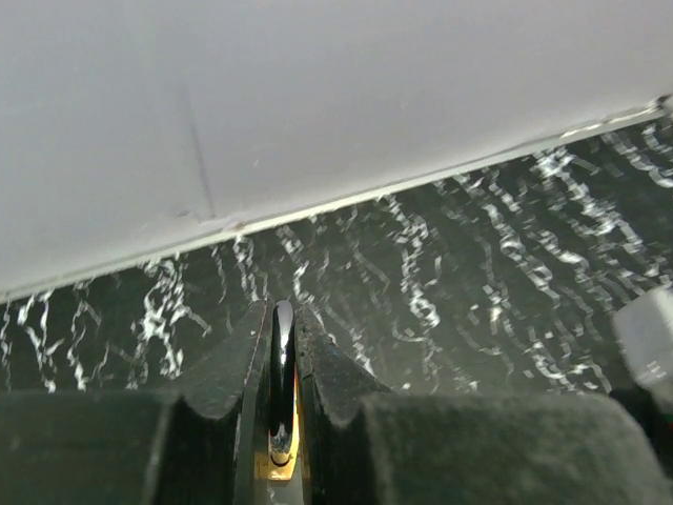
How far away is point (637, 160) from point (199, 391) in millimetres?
829

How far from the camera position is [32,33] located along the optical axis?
1.099 ft

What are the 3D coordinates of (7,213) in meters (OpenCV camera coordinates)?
(-0.358, -0.043, 0.459)

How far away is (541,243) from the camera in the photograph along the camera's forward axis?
25.19 inches

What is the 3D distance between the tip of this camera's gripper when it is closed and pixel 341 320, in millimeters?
414

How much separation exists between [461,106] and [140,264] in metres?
0.470

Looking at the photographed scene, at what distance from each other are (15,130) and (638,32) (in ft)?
2.481

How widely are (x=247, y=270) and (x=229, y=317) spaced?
2.63 inches

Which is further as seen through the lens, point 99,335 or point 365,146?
point 365,146

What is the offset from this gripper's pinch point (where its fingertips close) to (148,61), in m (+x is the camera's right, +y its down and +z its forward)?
(-0.152, -0.192, 0.247)

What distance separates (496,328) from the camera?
570mm

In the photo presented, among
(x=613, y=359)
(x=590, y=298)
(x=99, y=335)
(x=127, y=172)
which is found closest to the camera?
(x=127, y=172)

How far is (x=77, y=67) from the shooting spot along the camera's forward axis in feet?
1.217

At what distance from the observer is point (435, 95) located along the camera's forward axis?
1.909ft

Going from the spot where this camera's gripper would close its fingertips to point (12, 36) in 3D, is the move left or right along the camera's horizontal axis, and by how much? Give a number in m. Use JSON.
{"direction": "left", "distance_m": 0.236}

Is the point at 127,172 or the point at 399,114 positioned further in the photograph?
the point at 399,114

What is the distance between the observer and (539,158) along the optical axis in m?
0.720

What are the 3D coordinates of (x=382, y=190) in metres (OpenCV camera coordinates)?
(0.064, -0.088, 0.665)

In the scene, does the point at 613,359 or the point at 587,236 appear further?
the point at 587,236

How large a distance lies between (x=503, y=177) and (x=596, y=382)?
30.3 cm

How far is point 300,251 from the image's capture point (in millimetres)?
600

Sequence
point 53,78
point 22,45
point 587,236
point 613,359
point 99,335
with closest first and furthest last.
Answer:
point 22,45
point 53,78
point 99,335
point 613,359
point 587,236

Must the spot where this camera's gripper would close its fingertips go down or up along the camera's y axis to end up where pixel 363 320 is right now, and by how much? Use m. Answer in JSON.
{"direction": "down", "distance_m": 0.063}

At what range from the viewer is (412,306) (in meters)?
0.574

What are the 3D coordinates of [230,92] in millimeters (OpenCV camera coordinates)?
(-108, -164, 456)

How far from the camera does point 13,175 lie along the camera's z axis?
0.424 meters

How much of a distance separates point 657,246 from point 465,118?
310 millimetres
